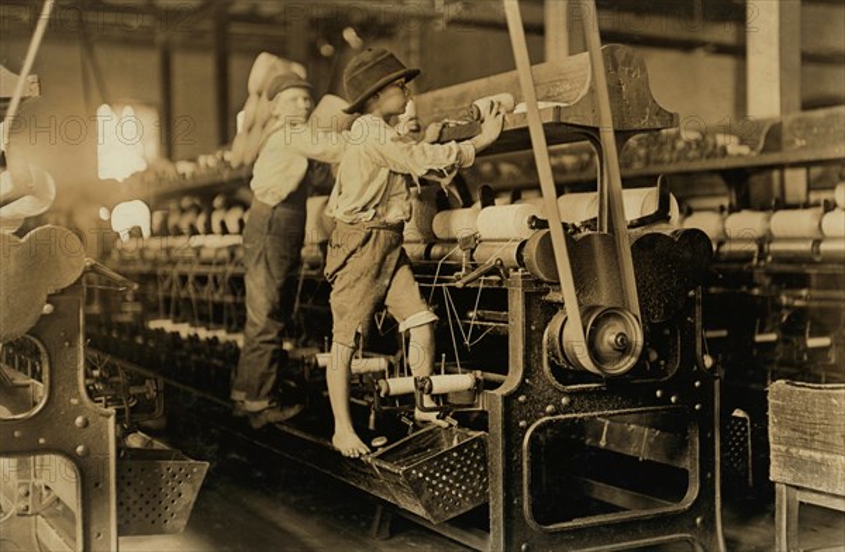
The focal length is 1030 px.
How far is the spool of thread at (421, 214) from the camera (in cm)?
416.4
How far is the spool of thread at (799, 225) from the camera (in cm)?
469.5
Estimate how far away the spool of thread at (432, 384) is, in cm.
328.3
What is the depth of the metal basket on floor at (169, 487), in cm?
326.4
